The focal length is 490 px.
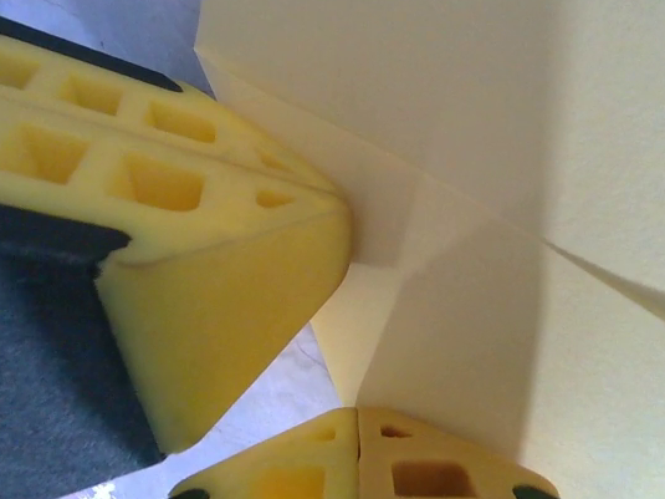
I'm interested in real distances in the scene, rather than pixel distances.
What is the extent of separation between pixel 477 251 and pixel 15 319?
0.180ft

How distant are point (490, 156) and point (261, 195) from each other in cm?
3.1

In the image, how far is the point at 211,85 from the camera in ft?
0.30

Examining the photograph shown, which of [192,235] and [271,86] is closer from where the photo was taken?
[192,235]

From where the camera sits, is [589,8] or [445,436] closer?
[589,8]

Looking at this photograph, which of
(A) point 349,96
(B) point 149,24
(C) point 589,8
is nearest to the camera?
(C) point 589,8

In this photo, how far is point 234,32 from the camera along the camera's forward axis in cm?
8.4

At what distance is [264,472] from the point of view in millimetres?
71

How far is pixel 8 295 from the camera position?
4.5cm

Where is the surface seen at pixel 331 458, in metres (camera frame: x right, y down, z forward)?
(0.000, 0.031, 0.072)

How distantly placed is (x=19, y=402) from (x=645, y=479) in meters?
0.08

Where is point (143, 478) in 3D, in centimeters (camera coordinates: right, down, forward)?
(-6.7, 8.1, 17.5)

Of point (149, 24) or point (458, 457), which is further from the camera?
point (149, 24)

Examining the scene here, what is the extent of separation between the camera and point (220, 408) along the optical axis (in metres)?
0.07

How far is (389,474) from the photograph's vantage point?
6.7 cm

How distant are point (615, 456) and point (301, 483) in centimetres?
4.4

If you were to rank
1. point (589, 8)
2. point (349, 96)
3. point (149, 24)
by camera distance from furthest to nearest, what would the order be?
1. point (149, 24)
2. point (349, 96)
3. point (589, 8)

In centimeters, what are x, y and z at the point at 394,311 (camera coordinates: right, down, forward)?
(1.0, 1.0, 8.1)

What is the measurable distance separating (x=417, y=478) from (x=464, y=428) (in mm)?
12

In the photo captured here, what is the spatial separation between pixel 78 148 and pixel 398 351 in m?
0.06

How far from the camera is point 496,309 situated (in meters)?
0.07

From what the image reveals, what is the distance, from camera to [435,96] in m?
0.07

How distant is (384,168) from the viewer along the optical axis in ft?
0.24
